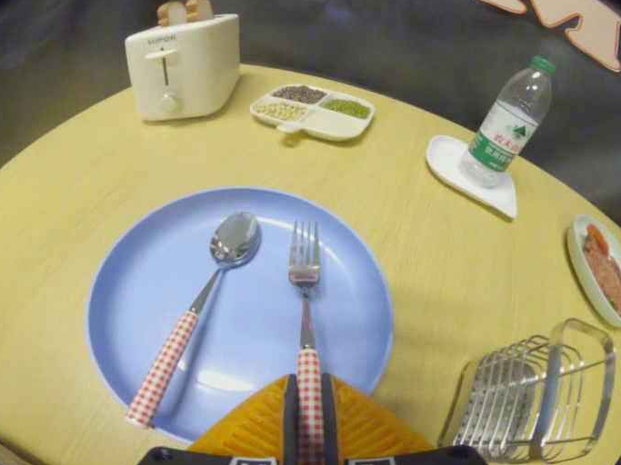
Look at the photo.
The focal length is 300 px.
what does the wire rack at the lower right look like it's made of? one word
metal
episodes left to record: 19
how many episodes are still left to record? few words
19 episodes
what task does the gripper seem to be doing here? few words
handling the fork at the plate
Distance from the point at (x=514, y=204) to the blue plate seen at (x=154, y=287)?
Between the blue plate seen at (x=154, y=287) and the point at (x=514, y=204), the distance is 0.419 meters.
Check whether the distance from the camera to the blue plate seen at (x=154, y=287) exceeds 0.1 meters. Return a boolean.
True
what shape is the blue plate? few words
round
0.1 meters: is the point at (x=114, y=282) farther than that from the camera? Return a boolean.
True
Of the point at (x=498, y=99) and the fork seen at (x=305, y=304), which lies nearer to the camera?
For the point at (x=498, y=99) versus the fork seen at (x=305, y=304), closer to the camera is the fork seen at (x=305, y=304).
